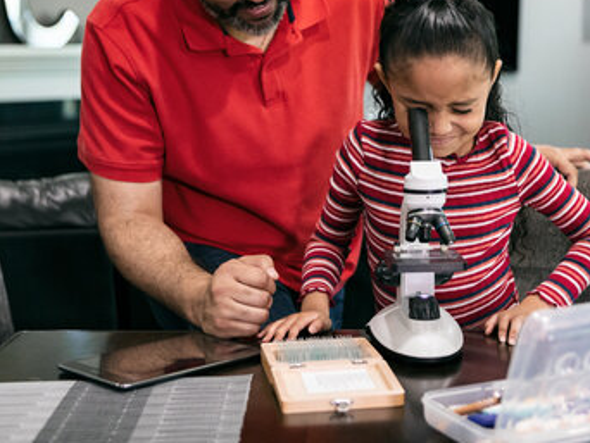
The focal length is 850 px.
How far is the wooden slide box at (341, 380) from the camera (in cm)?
92.1
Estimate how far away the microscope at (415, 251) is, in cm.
97.9
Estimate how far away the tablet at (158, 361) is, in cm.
100.5
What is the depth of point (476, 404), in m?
0.829
